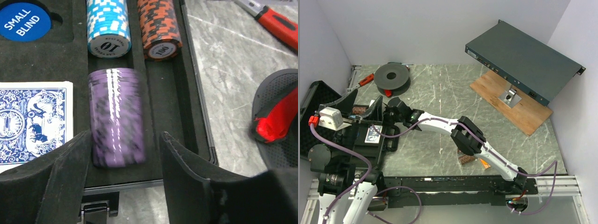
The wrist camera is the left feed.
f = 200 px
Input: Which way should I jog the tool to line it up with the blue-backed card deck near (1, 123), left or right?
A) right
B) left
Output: B
